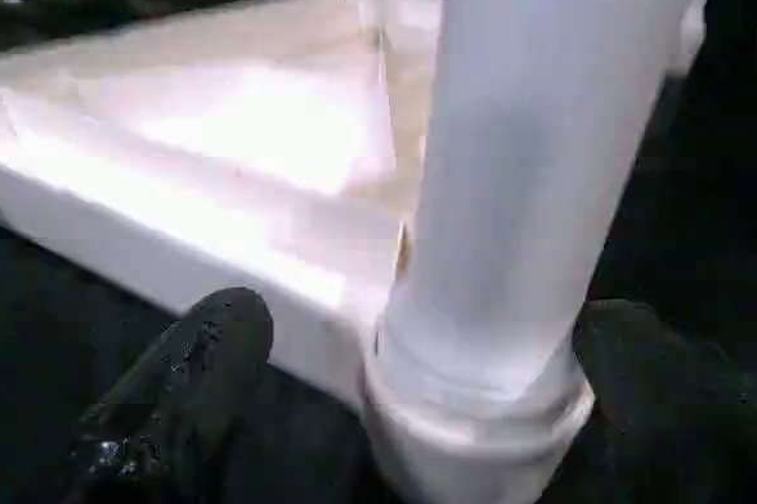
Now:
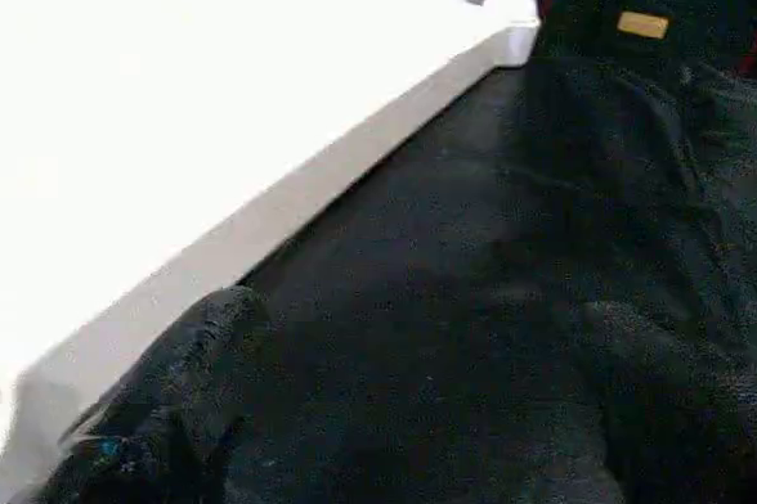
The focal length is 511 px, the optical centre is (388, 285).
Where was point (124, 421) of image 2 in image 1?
on the gripper
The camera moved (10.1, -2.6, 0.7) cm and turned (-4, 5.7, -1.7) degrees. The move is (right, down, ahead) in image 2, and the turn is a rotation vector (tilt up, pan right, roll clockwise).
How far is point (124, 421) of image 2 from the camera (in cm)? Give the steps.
Same point in image 1: it moves with the camera, so can't triangulate
Depth by eye ≈ 6.4 cm
